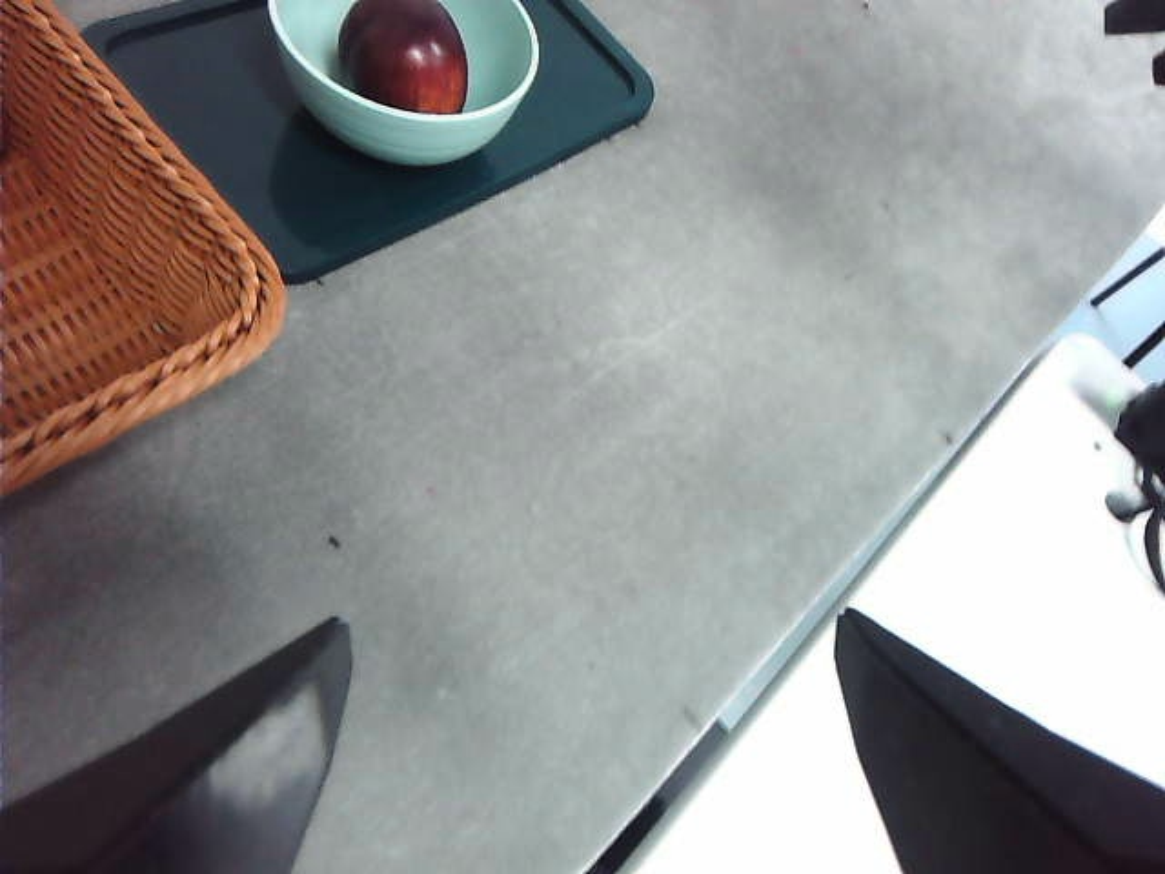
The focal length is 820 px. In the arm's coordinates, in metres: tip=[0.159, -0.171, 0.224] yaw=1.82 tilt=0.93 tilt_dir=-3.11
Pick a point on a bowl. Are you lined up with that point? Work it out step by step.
Bowl: pixel (499, 37)
Where the gripper would land if lowered straight down: (445, 816)
Offset right in the picture ≈ -0.011 m (measured in the arm's xy plane; from this camera angle, the point appears right of the landing spot)
Offset up in the picture ≈ 0.347 m
Picture right, in the arm's axes = (cos(yaw), sin(yaw)) = (cos(1.82), sin(1.82)) = (-0.247, 0.969)
Picture up, in the arm's axes = (-sin(yaw), cos(yaw)) = (-0.969, -0.247)
Move = offset right * picture right + offset up * picture up = -0.011 * (-0.247, 0.969) + 0.347 * (-0.969, -0.247) = (-0.334, -0.096) m
New position = tip + move = (0.159, -0.171) + (-0.334, -0.096) = (-0.175, -0.267) m
Length of the move = sqrt((-0.334)^2 + (-0.096)^2) = 0.348 m
Lined up (within 0.02 m)? 0.348 >= 0.02, so no
